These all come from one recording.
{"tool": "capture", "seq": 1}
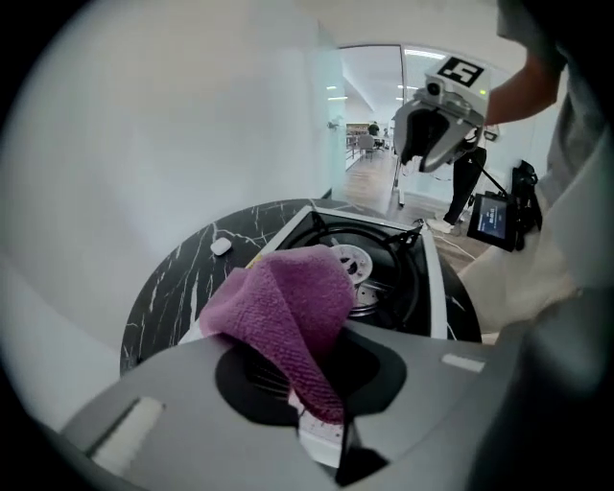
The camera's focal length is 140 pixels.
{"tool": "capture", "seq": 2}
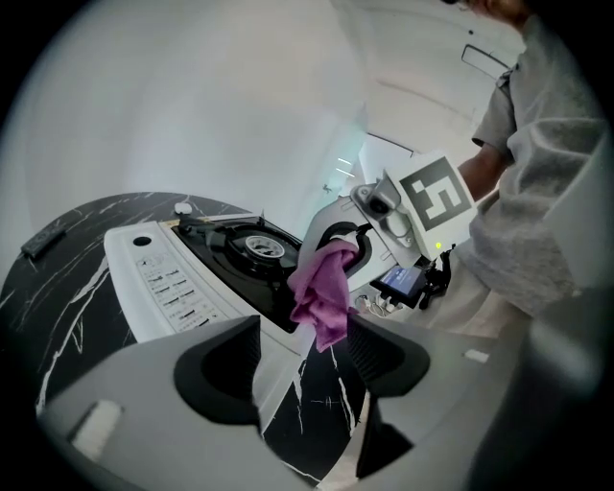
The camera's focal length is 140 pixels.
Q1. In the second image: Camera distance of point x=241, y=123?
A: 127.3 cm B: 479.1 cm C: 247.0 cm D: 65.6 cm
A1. D

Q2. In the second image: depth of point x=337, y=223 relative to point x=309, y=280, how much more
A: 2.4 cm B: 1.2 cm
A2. A

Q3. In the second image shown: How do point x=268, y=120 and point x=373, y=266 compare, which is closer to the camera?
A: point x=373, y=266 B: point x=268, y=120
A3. A

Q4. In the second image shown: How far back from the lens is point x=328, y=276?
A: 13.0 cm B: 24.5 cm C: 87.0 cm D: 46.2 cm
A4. A

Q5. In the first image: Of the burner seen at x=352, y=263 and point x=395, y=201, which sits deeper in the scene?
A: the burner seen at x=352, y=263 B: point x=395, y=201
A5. B

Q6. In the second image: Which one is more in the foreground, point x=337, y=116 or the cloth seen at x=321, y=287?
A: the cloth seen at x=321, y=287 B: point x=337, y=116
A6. A

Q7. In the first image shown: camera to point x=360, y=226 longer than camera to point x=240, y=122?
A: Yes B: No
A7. B

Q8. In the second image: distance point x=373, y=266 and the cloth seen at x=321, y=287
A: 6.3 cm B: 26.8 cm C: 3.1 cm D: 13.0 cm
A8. A

